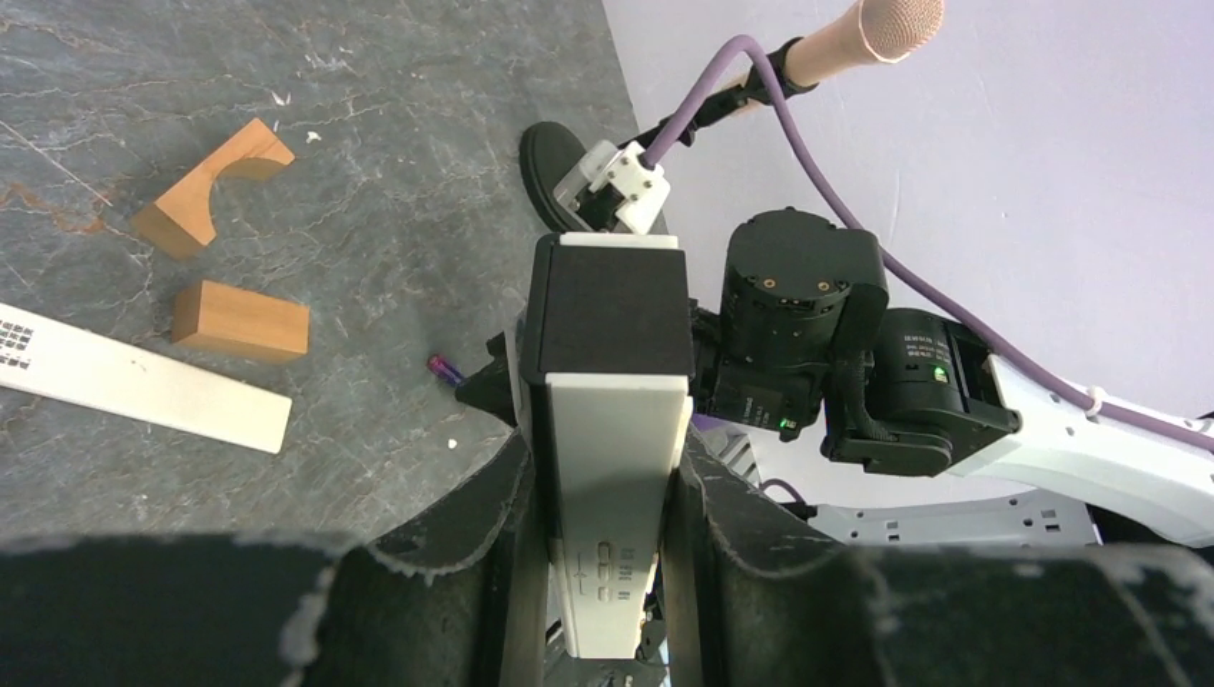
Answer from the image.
**How wide does the hand have to open to take the plain wooden block at (239, 317)? (in mm)**
Close to 31 mm.

**Quick one: depth of the plain wooden block at (239, 317)? (in mm)**
Looks like 274 mm.

**What's the distance between the flat white strip at (143, 387) and the remote control at (619, 530)? (in mm)**
That's roughly 242 mm.

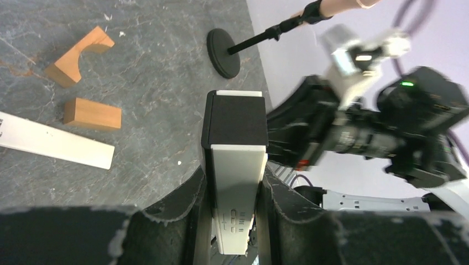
**How wide does the hand have to open to take the block at (92, 114)? (in mm)**
Close to 29 mm.

**Quick one: depth of the remote control at (237, 177)? (in mm)**
Looks like 96 mm.

**What's the distance between the remote control at (237, 177) and the block at (92, 114)? (in mm)**
That's roughly 221 mm.

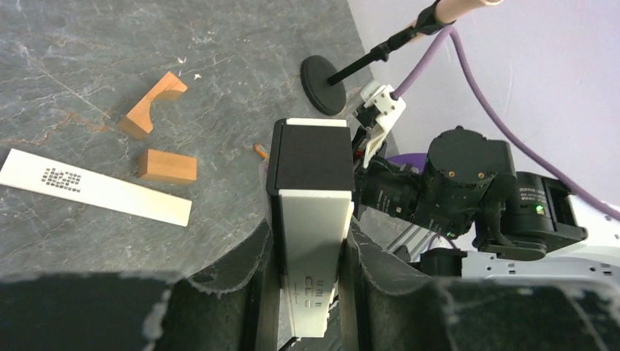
**How wide does the hand have to open to take the plain block at (167, 166)? (in mm)**
Close to 30 mm.

**Quick one: depth of the flat white strip at (95, 188)? (in mm)**
Looks like 277 mm.

**What's the distance between the arched block at (144, 107) and the plain block at (167, 166)? (in mm)**
That's roughly 61 mm.

